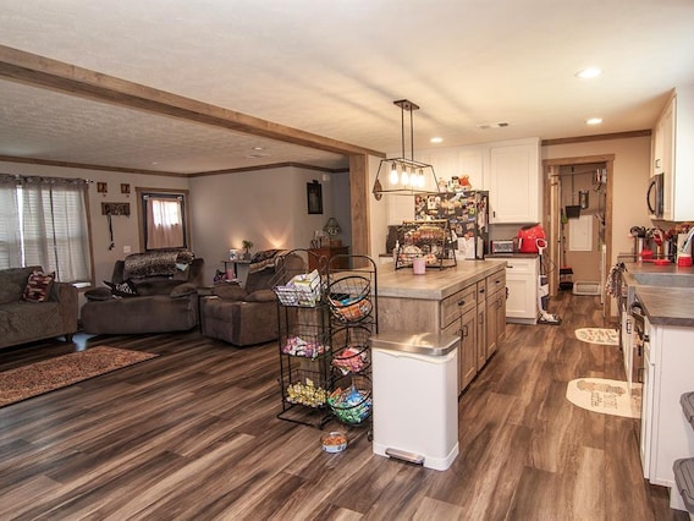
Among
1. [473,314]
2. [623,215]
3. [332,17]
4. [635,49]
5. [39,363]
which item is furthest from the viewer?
[623,215]

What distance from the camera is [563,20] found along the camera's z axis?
7.79ft

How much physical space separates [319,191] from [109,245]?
367 centimetres

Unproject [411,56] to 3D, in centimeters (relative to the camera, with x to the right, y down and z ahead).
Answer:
(41, -129, 286)

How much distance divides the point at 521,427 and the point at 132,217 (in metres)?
7.16

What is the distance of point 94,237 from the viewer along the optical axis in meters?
7.31

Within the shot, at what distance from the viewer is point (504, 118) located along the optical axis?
4.64 m

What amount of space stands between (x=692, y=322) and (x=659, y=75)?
2313mm

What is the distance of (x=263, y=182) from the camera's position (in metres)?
8.08

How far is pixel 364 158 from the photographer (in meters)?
6.39

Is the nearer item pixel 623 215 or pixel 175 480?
pixel 175 480

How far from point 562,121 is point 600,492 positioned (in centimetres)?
396

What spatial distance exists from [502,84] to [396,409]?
2.58 meters

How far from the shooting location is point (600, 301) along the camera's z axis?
22.1 feet

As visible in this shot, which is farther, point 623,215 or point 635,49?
point 623,215

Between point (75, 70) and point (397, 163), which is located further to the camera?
point (397, 163)

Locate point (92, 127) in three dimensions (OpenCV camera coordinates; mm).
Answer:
(-2617, -1363, 4719)

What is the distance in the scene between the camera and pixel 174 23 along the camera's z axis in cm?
232

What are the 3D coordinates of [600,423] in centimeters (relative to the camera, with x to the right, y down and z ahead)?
(167, 107, 293)

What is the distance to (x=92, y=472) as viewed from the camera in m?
2.65

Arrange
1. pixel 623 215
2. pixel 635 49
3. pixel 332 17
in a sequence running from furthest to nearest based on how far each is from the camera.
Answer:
1. pixel 623 215
2. pixel 635 49
3. pixel 332 17

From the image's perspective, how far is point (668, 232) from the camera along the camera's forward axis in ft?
14.4

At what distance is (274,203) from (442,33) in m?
5.75
